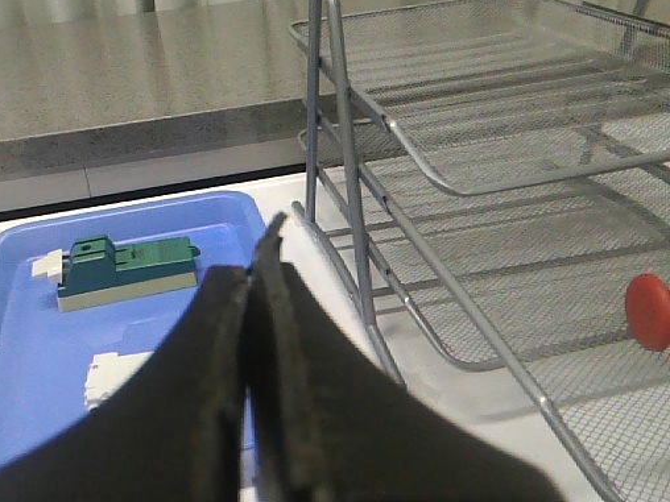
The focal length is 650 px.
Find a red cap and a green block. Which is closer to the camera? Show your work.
Red cap: at (649, 310), depth: about 33.4 cm
Green block: at (127, 269), depth: about 55.4 cm
Compare the depths: 33.4 < 55.4
Closer to the camera: red cap
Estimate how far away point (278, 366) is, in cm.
8.6
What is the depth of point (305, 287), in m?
0.106
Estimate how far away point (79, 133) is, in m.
0.698
